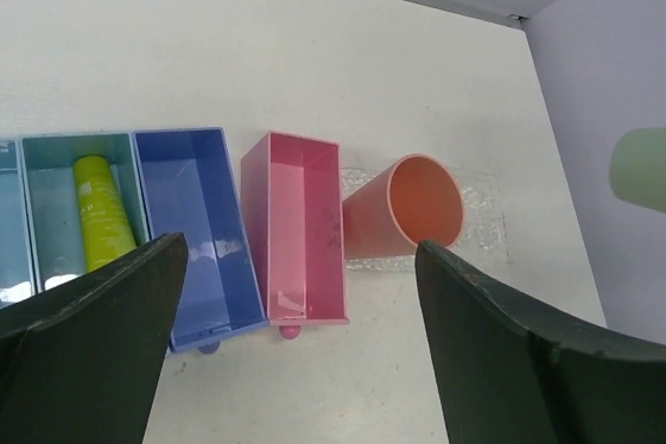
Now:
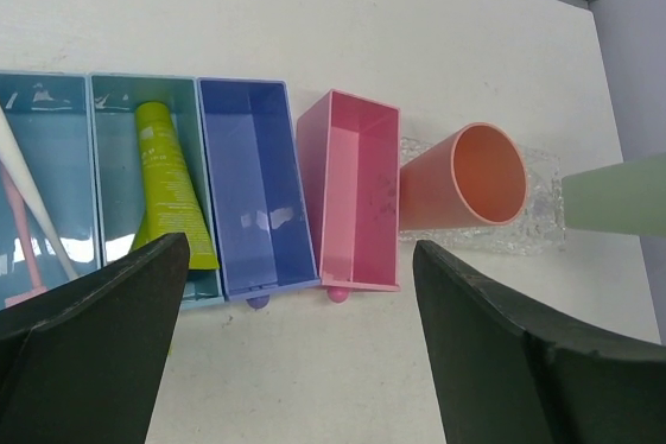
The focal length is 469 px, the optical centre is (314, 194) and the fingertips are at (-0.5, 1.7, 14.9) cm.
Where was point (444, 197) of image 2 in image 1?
[384, 228]
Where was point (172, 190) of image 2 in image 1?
[113, 246]
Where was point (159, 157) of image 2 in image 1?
[98, 213]
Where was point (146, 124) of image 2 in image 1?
[84, 179]
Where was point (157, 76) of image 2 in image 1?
[91, 133]
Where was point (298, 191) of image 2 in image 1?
[242, 235]
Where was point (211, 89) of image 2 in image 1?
[150, 139]
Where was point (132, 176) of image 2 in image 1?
[71, 232]
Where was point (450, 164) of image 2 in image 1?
[387, 196]
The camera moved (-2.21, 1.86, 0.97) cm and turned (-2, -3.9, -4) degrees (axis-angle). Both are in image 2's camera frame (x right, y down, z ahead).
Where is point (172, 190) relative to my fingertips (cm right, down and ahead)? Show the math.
In image 1: (113, 246)
Lens distortion: small
With the camera's turn undone = (113, 246) rotated by (2, 3.9, 4) degrees = (148, 216)
Shift in y = 216 - 190 = 26 px
Pixels from centre = 216 - 194 = 22 px
Depth = (focal length × move down - pixels from centre × move ahead) / shift = (469 × 1.86 - 22 × 0.97) / 26 = (872.34 - 21.34) / 26 = 851 / 26 = 32.7 cm
Right of the camera = (x - centre x) × depth / focal length = (172 - 314) × 32.7 / 469 = -9.9 cm
Down from the camera = (y - centre y) × depth / focal length = (190 - 194) × 32.7 / 469 = -0.3 cm
From the fingertips = (right, down, depth) - fingertips = (-9.9, -0.3, 32.7) - (-0.5, 1.7, 14.9) = (-9.4, -2.0, 17.8) cm
If I closed now, would that point be between the fingertips? no
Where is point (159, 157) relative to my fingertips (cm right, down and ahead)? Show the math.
In image 1: (98, 213)
Lens distortion: small
With the camera's turn undone = (98, 213) rotated by (2, 3.9, 4) degrees = (135, 183)
Shift in y = 183 - 157 = 26 px
Pixels from centre = 183 - 194 = -11 px
Depth = (focal length × move down - pixels from centre × move ahead) / shift = (469 × 1.86 - (-11) × 0.97) / 26 = (872.34 - (-10.67)) / 26 = 883.01 / 26 = 34.0 cm
Right of the camera = (x - centre x) × depth / focal length = (159 - 314) × 34.0 / 469 = -11.2 cm
Down from the camera = (y - centre y) × depth / focal length = (157 - 194) × 34.0 / 469 = -2.7 cm
From the fingertips = (right, down, depth) - fingertips = (-11.2, -2.7, 34.0) - (-0.5, 1.7, 14.9) = (-10.7, -4.4, 19.1) cm
If I closed now, would that point be between the fingertips? no
